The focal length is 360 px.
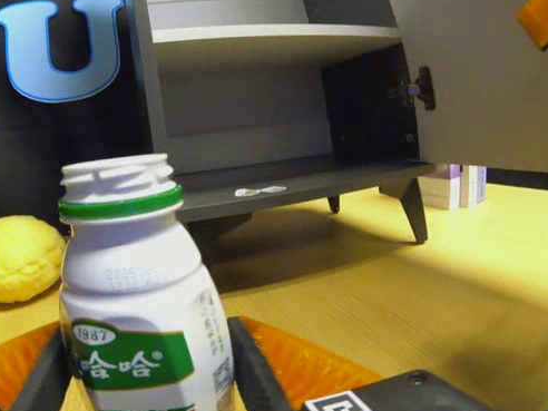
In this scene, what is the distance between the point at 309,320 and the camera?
379 mm

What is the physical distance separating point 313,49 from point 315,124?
0.784ft

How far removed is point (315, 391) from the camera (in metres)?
0.097

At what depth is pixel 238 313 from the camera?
1.319 ft

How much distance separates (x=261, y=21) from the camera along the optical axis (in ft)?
2.074

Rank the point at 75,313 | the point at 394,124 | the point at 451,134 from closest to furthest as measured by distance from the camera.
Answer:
1. the point at 75,313
2. the point at 451,134
3. the point at 394,124

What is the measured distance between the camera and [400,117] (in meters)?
0.497

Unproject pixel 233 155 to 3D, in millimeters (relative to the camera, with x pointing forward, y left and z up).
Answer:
(638, 73, 103)

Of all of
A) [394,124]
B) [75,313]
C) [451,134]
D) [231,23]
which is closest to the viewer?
[75,313]

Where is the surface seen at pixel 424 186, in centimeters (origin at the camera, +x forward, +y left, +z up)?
(71.1, -32.5, 3.2)

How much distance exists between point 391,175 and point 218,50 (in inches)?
11.05

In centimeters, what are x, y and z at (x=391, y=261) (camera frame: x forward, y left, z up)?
(50.3, -17.7, -9.4)

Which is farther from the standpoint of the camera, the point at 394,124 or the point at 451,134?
the point at 394,124

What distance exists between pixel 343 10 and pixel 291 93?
0.674ft

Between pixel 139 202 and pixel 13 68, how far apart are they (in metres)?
0.785

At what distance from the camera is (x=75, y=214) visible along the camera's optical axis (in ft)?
0.299

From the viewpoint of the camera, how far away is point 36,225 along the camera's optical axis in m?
0.413

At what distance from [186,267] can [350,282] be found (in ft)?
1.258

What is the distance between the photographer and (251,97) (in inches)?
24.52

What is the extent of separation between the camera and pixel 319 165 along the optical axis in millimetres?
575

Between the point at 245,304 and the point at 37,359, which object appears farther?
the point at 245,304

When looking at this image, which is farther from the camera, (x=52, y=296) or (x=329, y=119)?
(x=329, y=119)

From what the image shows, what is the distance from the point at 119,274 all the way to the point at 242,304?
1.145ft
